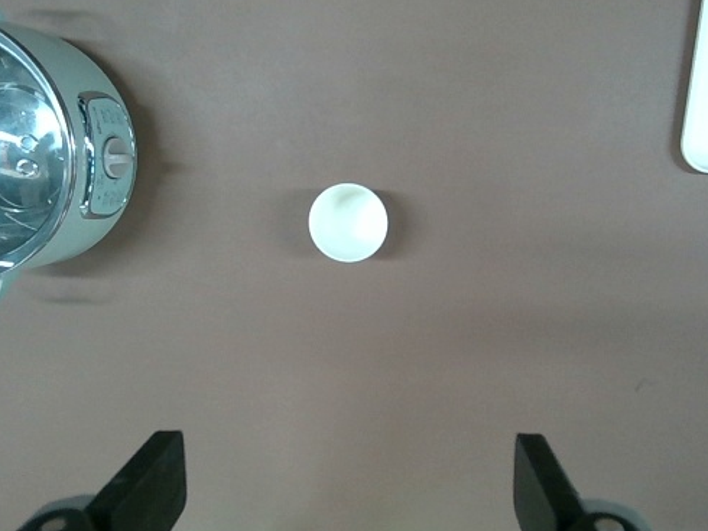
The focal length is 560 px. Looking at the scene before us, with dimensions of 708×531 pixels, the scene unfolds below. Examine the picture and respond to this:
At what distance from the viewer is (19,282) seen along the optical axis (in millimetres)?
679

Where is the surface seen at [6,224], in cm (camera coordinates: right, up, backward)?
(-36.2, 4.3, -60.1)

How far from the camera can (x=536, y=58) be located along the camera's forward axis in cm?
58.0

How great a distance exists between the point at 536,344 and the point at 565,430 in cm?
11.5

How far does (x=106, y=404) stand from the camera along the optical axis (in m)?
0.701

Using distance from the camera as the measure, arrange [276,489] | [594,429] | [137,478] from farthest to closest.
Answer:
[276,489] → [594,429] → [137,478]

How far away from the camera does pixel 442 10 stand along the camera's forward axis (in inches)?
22.79

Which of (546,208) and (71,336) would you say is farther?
(71,336)

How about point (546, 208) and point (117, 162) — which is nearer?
point (117, 162)

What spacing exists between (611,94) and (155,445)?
59.1cm

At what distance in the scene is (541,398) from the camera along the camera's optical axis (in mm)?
653

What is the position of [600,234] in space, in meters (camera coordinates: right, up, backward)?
(0.276, 0.035, -0.609)

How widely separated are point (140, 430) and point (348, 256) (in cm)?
36.5

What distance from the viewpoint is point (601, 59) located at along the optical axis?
57.4 centimetres

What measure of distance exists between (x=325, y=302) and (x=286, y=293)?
0.046 meters

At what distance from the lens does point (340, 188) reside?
55.1 centimetres

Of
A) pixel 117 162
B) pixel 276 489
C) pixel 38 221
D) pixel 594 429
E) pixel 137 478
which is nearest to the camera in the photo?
pixel 137 478

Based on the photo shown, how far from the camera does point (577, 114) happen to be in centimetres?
58.7

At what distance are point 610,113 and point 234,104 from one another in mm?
408

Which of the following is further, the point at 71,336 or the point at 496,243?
the point at 71,336

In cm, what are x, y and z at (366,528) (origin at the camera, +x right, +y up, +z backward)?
(1.6, -33.0, -70.6)

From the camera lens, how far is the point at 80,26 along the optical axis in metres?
0.614

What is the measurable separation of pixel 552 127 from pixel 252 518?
594 mm
